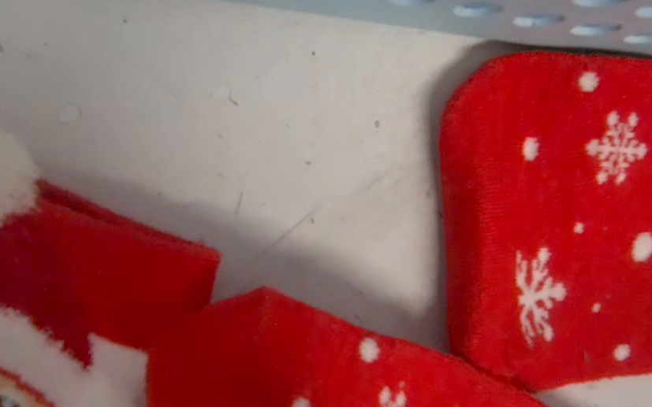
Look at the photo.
Prompt: Tell me how far into the scene the spot at (121, 283) sits, measured from the camera. In millimeters, please.
Response: The camera is 101 millimetres from the spot at (121, 283).

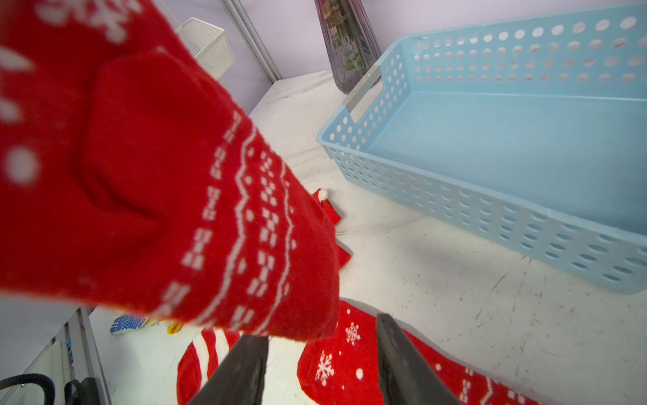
Prompt: Tell me how far into the scene the spot at (467, 28) sits, measured from the camera. In millimeters, please.
Response: The camera is 271 millimetres from the spot at (467, 28).

